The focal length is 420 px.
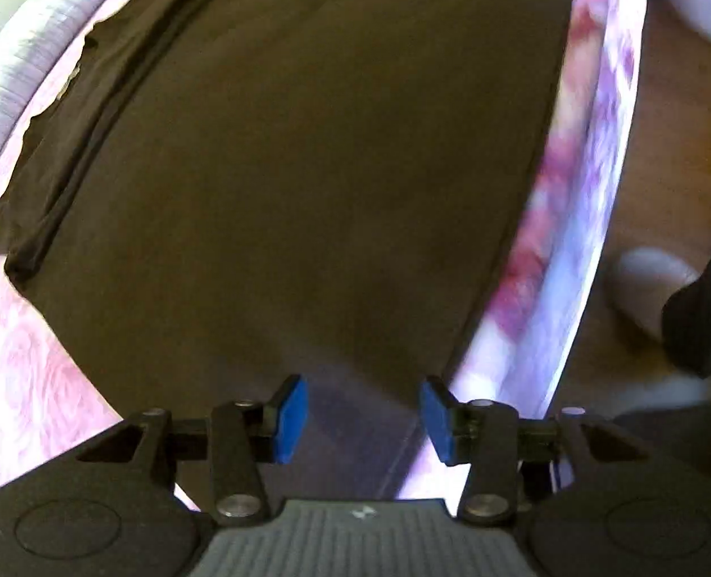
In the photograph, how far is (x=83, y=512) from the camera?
51 millimetres

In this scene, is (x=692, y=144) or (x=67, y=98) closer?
(x=67, y=98)

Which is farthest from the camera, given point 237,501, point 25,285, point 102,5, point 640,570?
point 102,5

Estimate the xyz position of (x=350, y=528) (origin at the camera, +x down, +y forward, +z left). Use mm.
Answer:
(36, 56, 1)

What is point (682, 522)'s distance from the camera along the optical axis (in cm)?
4.4

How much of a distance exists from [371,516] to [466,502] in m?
0.016

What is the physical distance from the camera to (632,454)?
0.221ft

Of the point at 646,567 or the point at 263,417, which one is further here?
the point at 263,417

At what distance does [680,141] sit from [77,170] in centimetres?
100.5

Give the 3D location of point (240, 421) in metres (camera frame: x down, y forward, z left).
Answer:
(0.030, 0.089, 0.026)

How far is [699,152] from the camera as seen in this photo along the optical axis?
62.5 centimetres

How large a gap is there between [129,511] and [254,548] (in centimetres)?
2.2

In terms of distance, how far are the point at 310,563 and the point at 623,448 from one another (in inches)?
2.60

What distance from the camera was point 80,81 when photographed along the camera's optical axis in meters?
0.389

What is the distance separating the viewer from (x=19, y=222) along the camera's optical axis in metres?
0.348

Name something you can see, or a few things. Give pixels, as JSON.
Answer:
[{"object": "pink floral bedspread", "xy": [4, 390]}]

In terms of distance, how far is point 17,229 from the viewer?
34.4 cm

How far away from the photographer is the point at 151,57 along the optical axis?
1.059 ft
